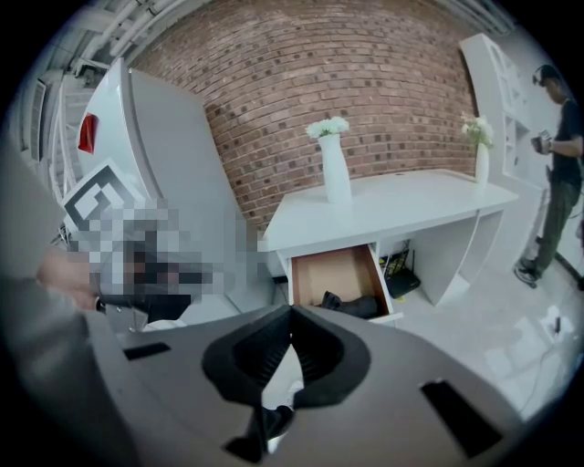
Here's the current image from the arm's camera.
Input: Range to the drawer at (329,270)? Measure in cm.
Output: 53.2cm.
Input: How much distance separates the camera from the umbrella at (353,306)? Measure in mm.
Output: 366mm.
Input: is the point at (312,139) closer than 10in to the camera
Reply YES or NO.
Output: NO.
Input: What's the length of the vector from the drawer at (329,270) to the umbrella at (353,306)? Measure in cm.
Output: 18.4cm.
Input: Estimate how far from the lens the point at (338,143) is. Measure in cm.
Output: 40.2cm.
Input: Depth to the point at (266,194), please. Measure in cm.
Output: 88.3cm.
